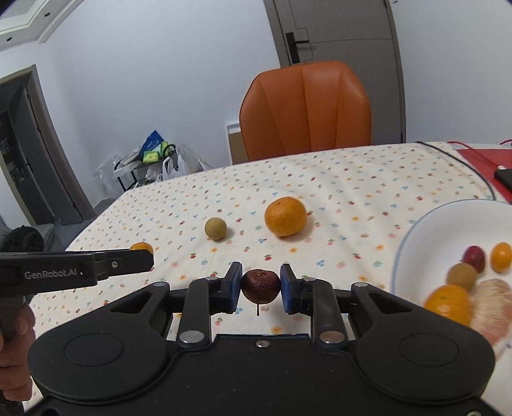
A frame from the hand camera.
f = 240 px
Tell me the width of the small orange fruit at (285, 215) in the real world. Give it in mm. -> It measures about 43 millimetres.
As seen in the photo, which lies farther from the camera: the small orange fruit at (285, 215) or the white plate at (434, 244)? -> Probably the small orange fruit.
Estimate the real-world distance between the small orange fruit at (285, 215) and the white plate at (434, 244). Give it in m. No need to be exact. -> Around 0.15 metres, point to point.
